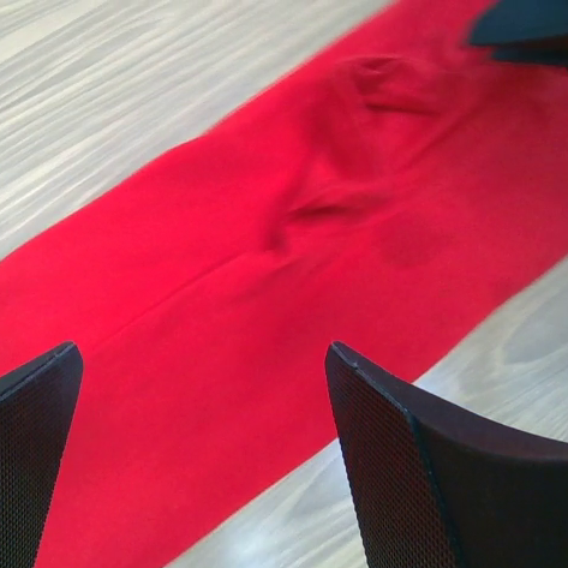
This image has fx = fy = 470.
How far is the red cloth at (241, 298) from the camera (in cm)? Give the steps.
Real size ≈ 19.4 cm
Edges: (153, 163), (332, 437)
Size in the image = √((332 - 153)² + (437 - 163)²) = 327 px
Depth = focal length · real size / size in the image = 470 · 19.4 / 327 = 27.9 cm
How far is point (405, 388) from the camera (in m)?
0.10
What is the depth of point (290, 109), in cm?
29.9
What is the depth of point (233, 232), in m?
0.29
